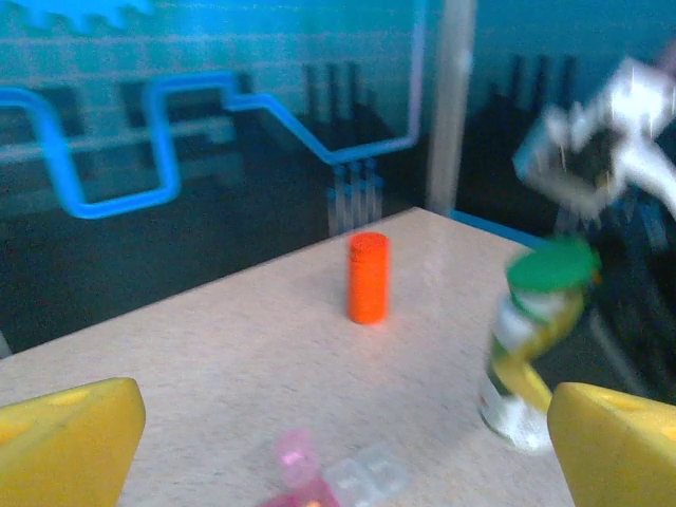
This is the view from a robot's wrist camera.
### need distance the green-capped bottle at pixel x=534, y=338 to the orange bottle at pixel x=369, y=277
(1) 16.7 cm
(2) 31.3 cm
2

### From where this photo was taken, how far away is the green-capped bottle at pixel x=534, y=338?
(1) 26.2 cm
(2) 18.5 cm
2

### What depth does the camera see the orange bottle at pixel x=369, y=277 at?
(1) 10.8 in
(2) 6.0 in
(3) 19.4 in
3

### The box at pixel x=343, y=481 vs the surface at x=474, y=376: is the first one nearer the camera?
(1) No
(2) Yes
2

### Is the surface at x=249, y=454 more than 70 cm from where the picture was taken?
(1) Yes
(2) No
2

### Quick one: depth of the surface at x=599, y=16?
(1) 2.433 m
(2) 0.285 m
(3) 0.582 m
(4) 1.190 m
3

